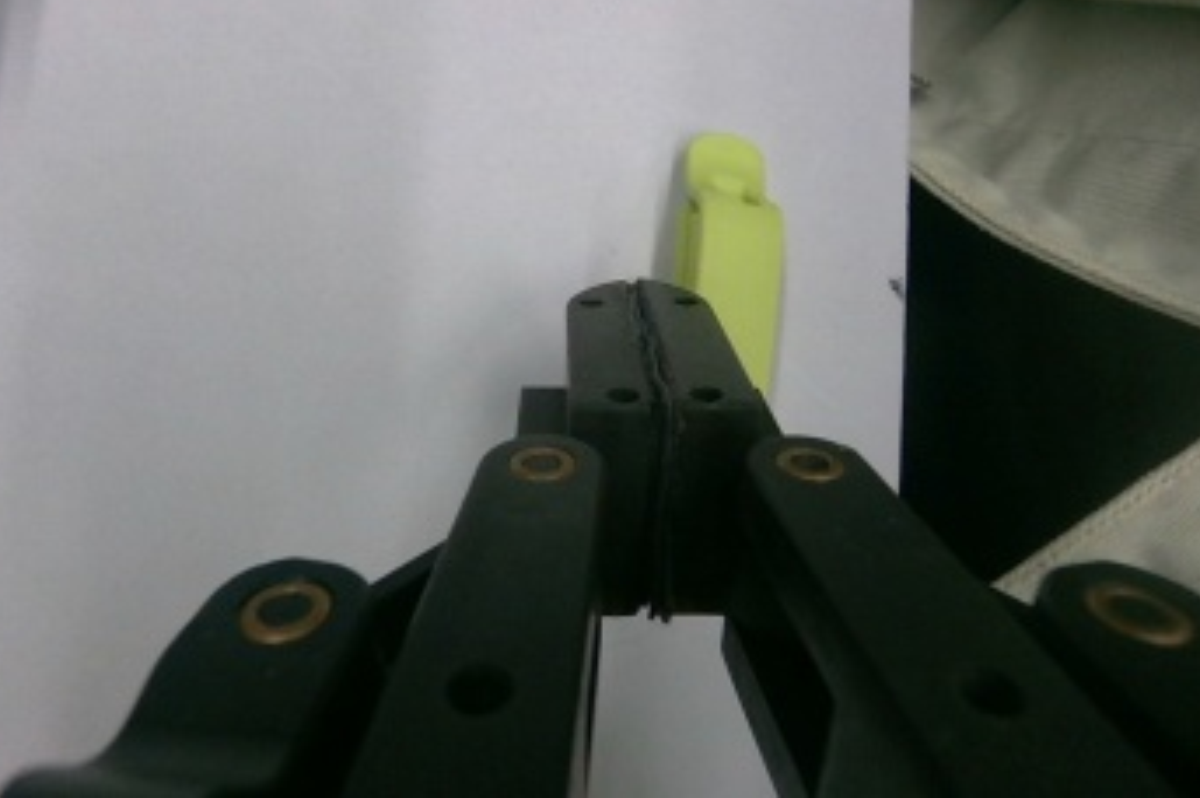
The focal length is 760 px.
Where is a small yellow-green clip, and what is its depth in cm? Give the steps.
Pixel: (729, 253)
Endpoints: (680, 262), (781, 262)
Size in pixels = 781 − 680 = 101 px
Physical size ≈ 1.5 cm
Distance from the camera = focal length × physical size / size in pixels = 760 × 1.5 / 101 = 11.3 cm
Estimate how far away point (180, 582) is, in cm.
10.4
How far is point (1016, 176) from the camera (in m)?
0.18
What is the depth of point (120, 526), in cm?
10.4
